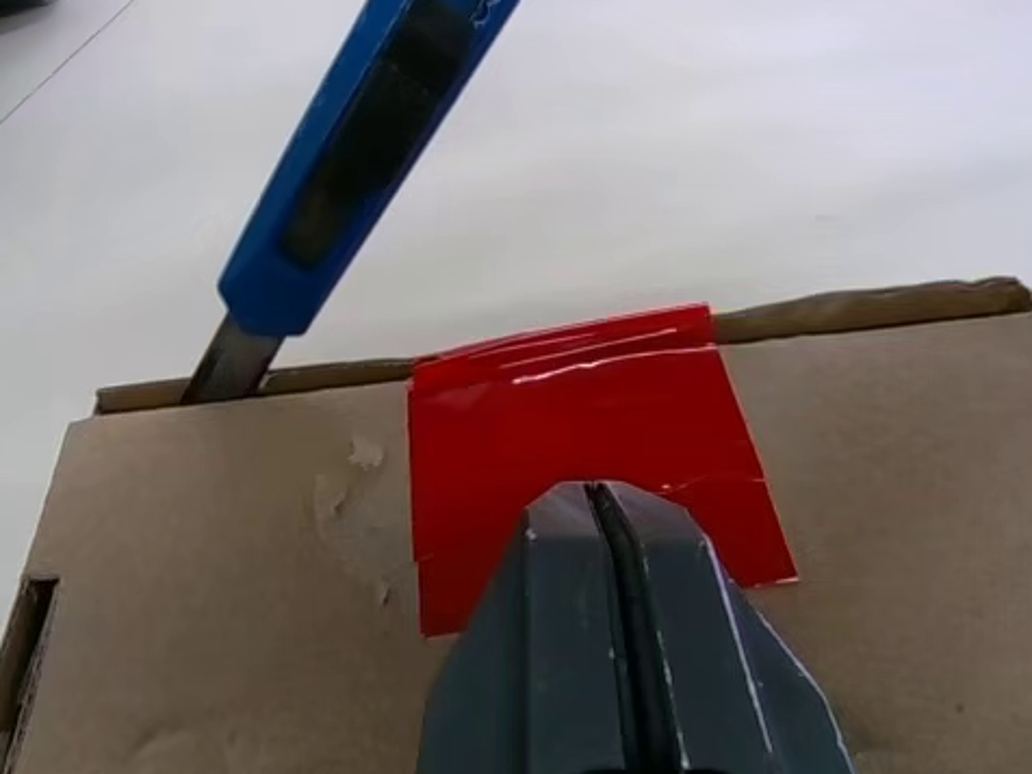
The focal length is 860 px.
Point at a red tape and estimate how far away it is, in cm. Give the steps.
Location: (582, 447)
Edge pixels: (410, 494), (751, 441)
Size in pixels = √((751 − 410)² + (494 − 441)²) = 345 px
True size ≈ 4.6 cm
Depth = focal length × true size ÷ size in pixels = 860 × 4.6 ÷ 345 = 11.5 cm
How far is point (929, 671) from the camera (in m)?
0.095
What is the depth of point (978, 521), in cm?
10.6
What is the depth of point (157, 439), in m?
0.121
